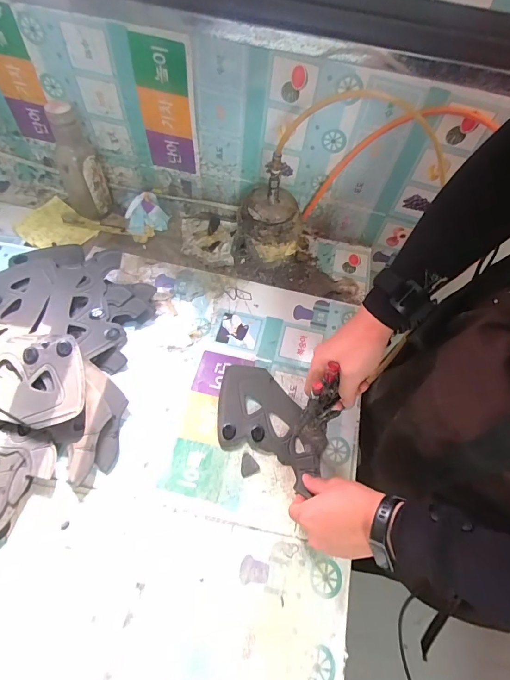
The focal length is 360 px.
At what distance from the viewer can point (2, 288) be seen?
63.0cm

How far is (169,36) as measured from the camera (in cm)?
51.3

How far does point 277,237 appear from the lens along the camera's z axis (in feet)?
2.00

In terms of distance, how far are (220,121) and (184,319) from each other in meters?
0.34

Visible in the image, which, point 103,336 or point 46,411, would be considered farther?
point 103,336

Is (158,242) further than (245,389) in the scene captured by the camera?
Yes

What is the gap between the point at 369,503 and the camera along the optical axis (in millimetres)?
392

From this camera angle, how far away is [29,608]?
0.45 metres

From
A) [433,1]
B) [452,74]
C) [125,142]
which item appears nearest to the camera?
[433,1]

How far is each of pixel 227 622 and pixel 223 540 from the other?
83mm

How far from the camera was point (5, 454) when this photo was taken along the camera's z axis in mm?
507

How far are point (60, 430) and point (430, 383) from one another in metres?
0.48

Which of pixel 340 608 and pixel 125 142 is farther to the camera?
pixel 125 142

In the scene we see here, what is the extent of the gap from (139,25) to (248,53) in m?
0.16

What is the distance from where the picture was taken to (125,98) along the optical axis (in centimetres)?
60.3

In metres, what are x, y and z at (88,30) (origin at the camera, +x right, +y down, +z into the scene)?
(-0.248, -0.466, 0.538)

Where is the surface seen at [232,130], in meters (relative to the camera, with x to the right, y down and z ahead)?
(-0.038, -0.360, 0.607)

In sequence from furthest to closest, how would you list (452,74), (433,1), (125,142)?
1. (125,142)
2. (452,74)
3. (433,1)

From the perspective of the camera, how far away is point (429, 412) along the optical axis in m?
0.39

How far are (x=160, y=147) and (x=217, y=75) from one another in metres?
0.18

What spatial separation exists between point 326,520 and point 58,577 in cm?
33.1

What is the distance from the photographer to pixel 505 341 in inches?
12.57

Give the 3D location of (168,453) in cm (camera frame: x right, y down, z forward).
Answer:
(-12.2, 16.1, 53.4)
